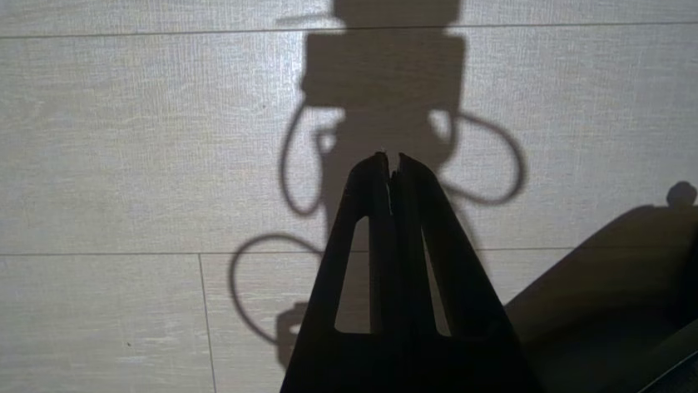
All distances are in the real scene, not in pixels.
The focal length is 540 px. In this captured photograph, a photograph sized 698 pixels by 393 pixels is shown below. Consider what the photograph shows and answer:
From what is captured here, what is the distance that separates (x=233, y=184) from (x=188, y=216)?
0.174 ft

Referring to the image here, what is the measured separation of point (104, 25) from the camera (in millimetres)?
442

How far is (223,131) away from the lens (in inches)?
18.45

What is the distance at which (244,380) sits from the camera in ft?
1.81

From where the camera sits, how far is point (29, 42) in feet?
1.47

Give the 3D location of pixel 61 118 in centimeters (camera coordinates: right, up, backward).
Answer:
(-24.9, 6.7, -46.7)

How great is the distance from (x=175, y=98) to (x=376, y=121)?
171 mm

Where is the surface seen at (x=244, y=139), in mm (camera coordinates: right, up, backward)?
(-91, 49, -470)

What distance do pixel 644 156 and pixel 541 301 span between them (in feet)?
0.52

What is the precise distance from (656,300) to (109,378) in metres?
0.55

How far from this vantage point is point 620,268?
1.656 ft

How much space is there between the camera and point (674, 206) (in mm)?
486

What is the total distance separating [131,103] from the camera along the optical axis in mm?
462

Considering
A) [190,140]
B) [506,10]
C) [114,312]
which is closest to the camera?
[506,10]

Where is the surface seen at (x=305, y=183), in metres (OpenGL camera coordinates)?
(-0.039, 0.011, -0.482)

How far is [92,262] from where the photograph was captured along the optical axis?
0.51 metres

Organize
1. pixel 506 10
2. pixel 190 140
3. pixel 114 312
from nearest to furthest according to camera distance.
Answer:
1. pixel 506 10
2. pixel 190 140
3. pixel 114 312

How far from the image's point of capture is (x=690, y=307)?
48.5cm

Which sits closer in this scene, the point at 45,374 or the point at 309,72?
the point at 309,72

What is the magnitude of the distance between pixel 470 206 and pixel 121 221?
318 millimetres

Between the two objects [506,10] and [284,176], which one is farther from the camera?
[284,176]

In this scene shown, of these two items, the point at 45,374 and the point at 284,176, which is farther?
the point at 45,374

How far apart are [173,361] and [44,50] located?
31.4 centimetres
